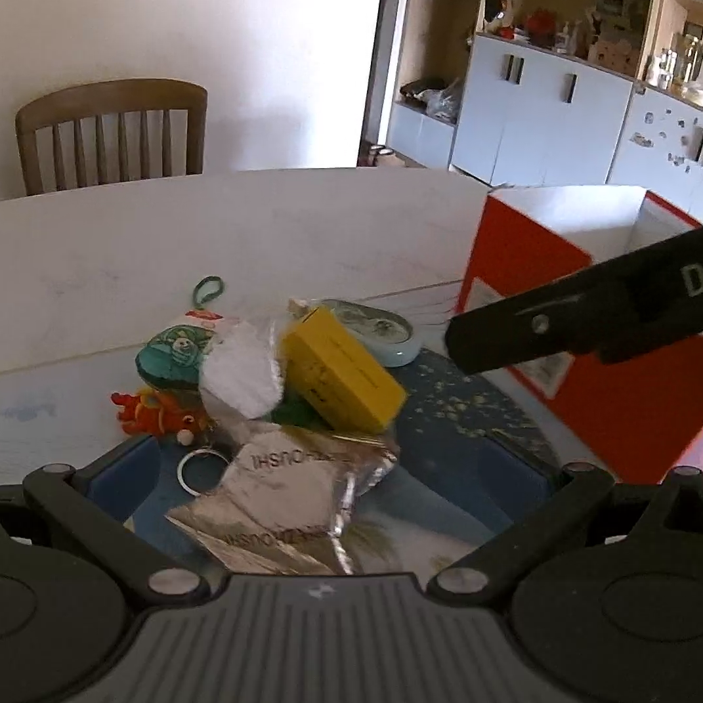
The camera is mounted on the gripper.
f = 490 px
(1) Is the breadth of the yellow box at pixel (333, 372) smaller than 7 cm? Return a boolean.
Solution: true
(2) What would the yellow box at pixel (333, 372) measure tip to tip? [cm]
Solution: 7.1 cm
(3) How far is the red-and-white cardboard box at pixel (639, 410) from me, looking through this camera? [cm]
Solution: 24.5 cm
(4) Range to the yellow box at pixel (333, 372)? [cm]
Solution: 24.9 cm
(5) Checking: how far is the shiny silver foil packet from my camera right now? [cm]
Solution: 19.1 cm
